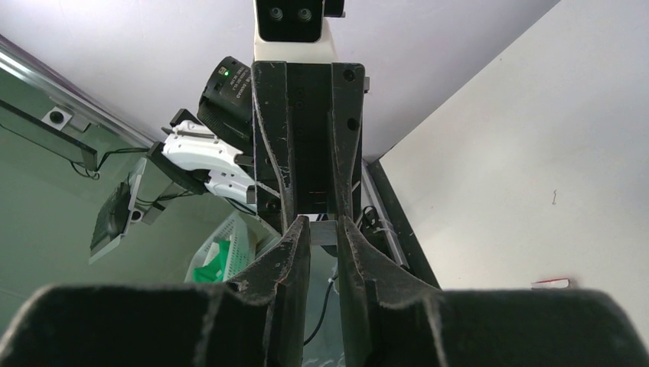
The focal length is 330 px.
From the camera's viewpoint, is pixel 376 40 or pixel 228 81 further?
pixel 376 40

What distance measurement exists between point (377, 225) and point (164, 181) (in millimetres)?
527

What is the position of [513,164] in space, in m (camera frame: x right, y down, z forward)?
(0.283, -0.029, 0.497)

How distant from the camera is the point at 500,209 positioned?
473 mm

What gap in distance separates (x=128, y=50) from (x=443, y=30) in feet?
2.13

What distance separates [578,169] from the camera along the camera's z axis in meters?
0.42

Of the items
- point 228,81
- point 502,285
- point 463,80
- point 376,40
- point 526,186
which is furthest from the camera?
point 463,80

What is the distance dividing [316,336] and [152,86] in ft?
2.00

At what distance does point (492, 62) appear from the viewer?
66.6cm

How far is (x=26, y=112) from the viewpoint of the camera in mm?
678

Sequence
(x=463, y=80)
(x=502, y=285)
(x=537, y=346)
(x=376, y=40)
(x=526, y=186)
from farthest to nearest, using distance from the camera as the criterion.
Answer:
(x=463, y=80) > (x=376, y=40) > (x=526, y=186) > (x=502, y=285) > (x=537, y=346)

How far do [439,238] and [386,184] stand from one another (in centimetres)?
21.1

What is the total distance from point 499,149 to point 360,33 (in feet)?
1.19

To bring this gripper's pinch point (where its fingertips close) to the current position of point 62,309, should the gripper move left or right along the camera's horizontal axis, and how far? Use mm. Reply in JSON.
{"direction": "left", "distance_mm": 25}

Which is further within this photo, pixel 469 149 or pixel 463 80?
pixel 463 80

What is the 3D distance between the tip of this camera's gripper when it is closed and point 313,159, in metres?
0.08

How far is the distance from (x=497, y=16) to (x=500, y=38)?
0.155 ft

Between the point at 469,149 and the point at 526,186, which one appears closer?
the point at 526,186

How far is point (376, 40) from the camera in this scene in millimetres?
691

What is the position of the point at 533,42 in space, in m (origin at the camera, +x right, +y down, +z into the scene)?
(0.387, -0.267, 0.613)

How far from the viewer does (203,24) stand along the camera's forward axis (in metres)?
0.64

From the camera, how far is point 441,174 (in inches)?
23.51

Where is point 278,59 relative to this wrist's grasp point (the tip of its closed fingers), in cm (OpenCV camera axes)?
(-3.1, -10.2, 7.3)

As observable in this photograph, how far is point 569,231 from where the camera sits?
389 millimetres

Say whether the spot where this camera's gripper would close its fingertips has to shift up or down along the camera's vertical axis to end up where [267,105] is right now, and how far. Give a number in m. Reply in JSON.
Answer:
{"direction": "up", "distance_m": 0.063}

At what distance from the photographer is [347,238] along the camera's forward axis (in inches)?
4.34

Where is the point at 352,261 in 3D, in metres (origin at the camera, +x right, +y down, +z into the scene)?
(0.007, 0.022, 0.091)
